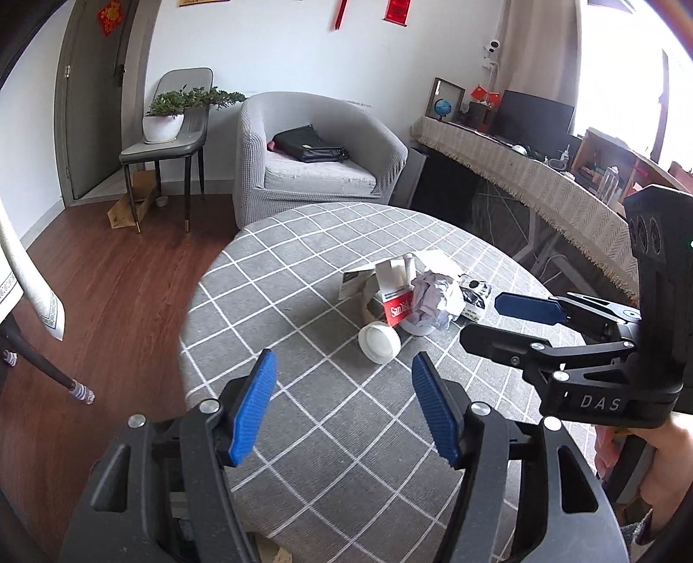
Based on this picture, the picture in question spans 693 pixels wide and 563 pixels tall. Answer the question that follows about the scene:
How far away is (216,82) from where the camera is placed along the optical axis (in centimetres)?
102.1

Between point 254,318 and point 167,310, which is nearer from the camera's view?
point 254,318

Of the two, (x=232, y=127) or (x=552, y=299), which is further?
(x=232, y=127)

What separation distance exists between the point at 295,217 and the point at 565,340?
396mm

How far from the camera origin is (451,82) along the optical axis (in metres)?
1.260

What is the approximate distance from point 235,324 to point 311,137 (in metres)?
1.286

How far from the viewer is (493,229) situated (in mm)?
1466

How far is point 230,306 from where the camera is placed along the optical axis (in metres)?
0.202

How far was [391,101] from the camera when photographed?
4.378 ft

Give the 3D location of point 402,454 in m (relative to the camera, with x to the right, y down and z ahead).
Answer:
(0.036, 0.104, 0.140)

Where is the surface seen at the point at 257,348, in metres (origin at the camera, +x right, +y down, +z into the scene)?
(-0.062, 0.044, 0.179)

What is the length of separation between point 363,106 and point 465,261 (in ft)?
4.721

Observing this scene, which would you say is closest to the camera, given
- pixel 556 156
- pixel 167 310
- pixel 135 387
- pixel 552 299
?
pixel 552 299

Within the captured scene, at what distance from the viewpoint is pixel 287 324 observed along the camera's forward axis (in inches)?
7.98

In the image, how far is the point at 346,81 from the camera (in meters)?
1.204

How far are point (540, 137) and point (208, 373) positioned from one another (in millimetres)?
1692

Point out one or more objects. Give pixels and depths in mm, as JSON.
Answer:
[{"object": "potted plant", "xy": [167, 117], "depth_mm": 828}, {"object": "red-and-white SanDisk box", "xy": [396, 303], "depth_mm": 194}, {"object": "grey checked cloth", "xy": [303, 433], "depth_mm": 141}, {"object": "white round lid", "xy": [379, 343], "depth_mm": 181}, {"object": "grey armchair", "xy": [318, 179], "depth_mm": 988}, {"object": "crumpled white paper ball", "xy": [435, 303], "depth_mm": 190}]

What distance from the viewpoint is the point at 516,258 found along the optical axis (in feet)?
3.609
